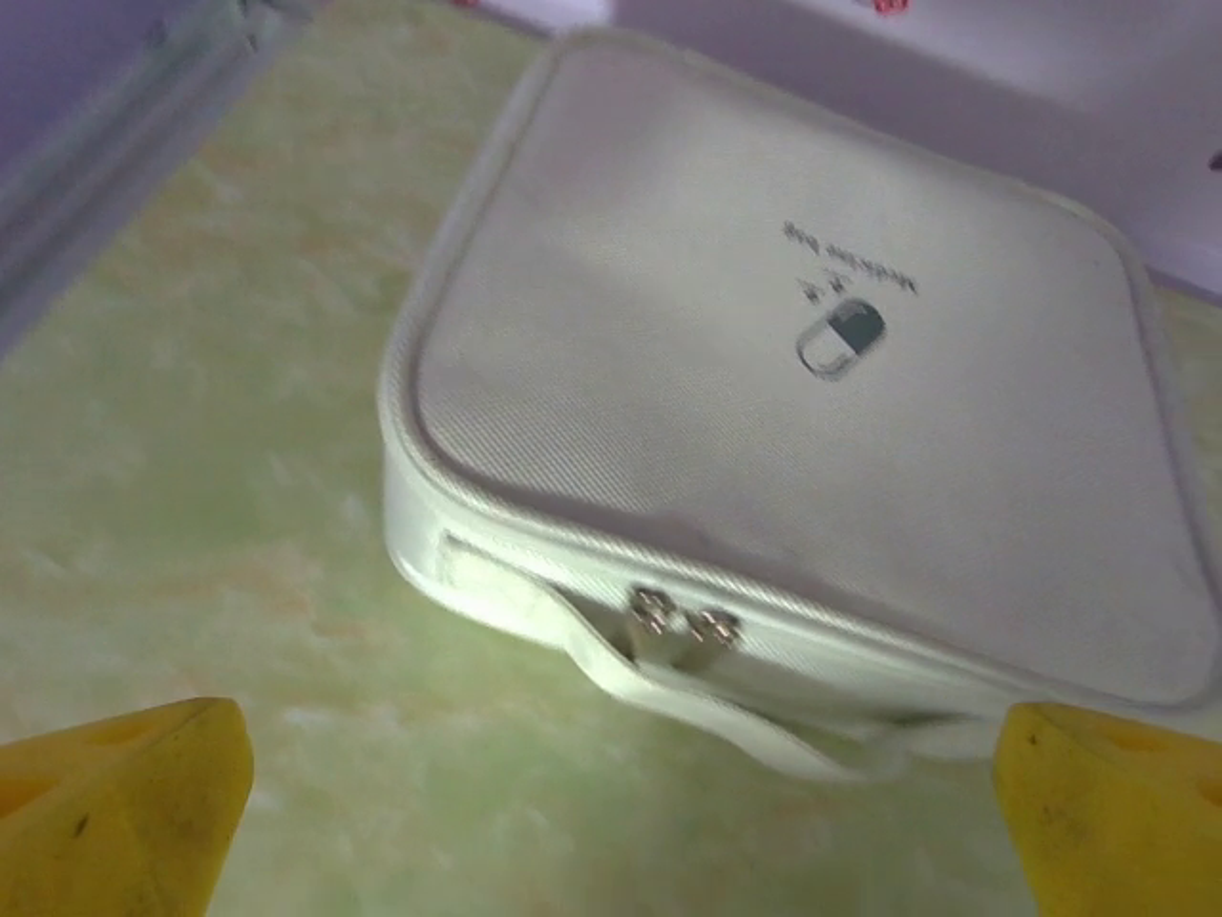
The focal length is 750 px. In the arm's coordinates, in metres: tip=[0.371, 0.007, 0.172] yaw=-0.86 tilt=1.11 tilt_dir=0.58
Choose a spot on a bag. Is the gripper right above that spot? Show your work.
Bag: pixel (778, 409)
Spot straight below the gripper: (484, 835)
Offset right in the image ≈ 0.063 m
Offset up in the image ≈ 0.104 m
Image right, in the arm's axes = (cos(yaw), sin(yaw)) = (cos(-0.86), sin(-0.86)) = (0.652, -0.758)
Image up, in the arm's axes = (-sin(yaw), cos(yaw)) = (0.758, 0.652)
Move = offset right * image right + offset up * image up = 0.063 * (0.652, -0.758) + 0.104 * (0.758, 0.652) = (0.120, 0.020) m
Goal = tip + move = (0.371, 0.007) + (0.120, 0.020) = (0.491, 0.027) m
Length of the move = sqrt(0.120^2 + 0.020^2) = 0.122 m
Lined up (within 0.02 m)? 0.122 >= 0.02, so no
